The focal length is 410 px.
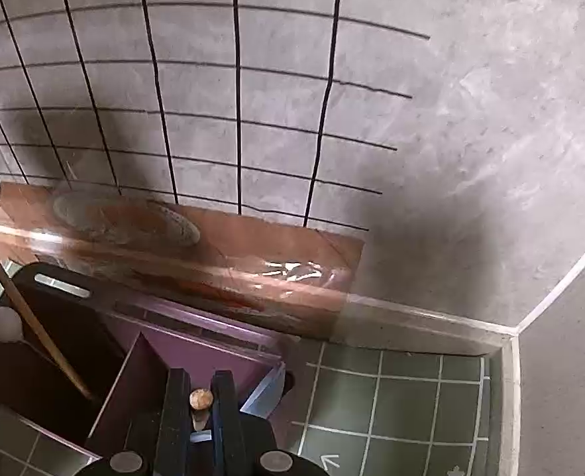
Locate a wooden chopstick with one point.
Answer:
(44, 339)

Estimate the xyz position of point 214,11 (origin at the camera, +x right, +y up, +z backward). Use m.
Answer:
(-0.027, 0.096, -0.152)

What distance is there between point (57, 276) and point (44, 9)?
16.0 cm

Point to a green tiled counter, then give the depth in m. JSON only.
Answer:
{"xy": [387, 423], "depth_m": 0.283}

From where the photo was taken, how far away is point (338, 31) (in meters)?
0.154

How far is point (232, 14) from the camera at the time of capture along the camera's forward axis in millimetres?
153

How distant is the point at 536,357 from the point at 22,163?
39.2 centimetres

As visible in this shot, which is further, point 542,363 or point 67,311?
point 542,363

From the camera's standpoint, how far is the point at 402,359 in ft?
1.015

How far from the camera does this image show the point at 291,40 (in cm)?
15.9

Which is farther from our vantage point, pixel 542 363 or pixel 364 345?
pixel 364 345

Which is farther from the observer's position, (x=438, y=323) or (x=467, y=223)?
(x=438, y=323)

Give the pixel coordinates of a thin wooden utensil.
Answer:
(200, 398)

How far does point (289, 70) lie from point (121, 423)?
202 mm

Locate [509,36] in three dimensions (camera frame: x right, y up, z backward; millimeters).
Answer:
(95, 83, -137)

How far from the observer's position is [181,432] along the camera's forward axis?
82 mm

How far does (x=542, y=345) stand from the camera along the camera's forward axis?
0.247 meters

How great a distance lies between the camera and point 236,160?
21.6 cm

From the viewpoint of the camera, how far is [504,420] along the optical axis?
248 millimetres

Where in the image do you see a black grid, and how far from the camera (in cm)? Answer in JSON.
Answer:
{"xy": [235, 59], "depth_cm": 17.0}

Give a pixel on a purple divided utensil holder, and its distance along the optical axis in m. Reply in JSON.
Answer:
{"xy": [202, 351], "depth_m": 0.210}

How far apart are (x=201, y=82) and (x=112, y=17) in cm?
5.3
